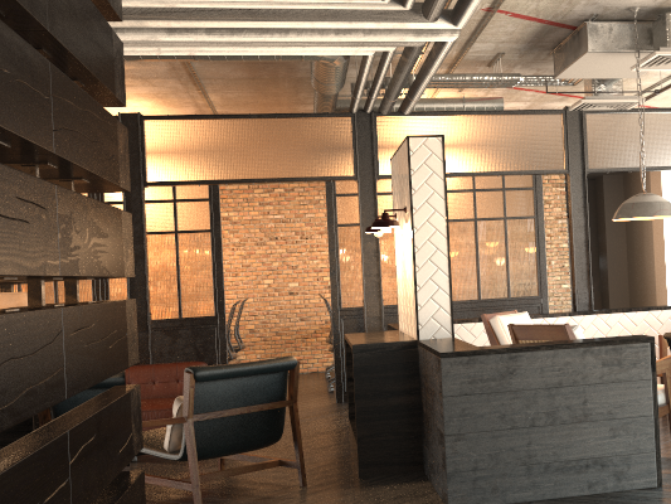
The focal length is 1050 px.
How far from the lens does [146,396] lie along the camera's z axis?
8876mm

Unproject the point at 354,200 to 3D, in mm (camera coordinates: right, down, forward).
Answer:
(215, -511, 10752)

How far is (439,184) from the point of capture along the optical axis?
6676mm

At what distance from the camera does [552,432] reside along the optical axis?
216 inches

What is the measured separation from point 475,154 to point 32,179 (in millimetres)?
6827

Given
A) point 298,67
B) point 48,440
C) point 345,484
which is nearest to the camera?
point 48,440

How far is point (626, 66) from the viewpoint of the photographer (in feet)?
27.3

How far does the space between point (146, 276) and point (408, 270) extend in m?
3.28

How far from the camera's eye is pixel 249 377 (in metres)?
6.45

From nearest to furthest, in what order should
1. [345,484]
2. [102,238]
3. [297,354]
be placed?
[102,238]
[345,484]
[297,354]

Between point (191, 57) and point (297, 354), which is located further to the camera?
point (297, 354)

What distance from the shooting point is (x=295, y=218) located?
14.5 m

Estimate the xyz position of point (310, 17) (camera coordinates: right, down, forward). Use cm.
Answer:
(-12, -132, 610)

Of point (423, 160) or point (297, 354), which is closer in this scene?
point (423, 160)

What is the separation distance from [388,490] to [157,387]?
3.23 metres

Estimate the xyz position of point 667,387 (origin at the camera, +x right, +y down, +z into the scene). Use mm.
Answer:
(2053, 849, 6270)

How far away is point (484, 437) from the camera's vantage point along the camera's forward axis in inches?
215

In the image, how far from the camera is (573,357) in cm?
549

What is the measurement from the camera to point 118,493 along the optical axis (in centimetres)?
453

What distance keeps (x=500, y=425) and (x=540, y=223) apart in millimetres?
5572

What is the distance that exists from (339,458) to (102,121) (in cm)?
365

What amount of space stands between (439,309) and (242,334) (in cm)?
799

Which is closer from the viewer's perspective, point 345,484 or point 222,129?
point 345,484
